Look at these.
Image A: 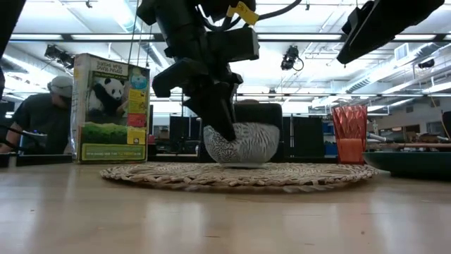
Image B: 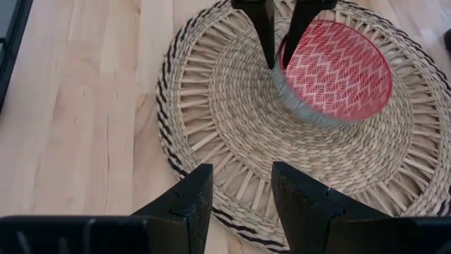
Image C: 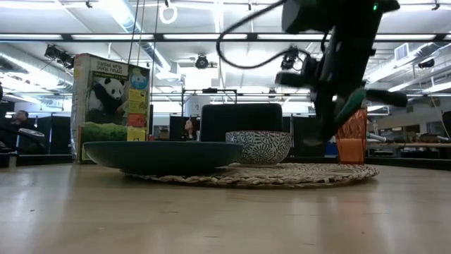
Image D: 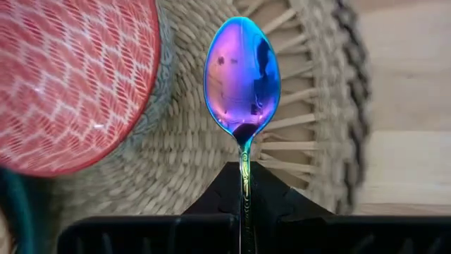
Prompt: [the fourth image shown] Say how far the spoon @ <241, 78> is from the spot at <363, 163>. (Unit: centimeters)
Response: around 8.9 cm

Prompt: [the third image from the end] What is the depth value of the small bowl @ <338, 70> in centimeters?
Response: around 26.3 cm

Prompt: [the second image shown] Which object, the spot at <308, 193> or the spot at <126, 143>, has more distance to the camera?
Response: the spot at <126, 143>

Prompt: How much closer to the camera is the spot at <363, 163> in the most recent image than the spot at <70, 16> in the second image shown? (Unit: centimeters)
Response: 18.2 cm

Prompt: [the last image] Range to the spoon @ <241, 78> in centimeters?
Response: around 10.1 cm

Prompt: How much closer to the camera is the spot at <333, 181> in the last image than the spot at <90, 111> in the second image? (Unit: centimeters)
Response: 12.6 cm

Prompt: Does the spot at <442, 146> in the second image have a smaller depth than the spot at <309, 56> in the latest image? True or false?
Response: false

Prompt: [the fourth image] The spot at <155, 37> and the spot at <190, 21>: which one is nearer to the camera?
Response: the spot at <155, 37>

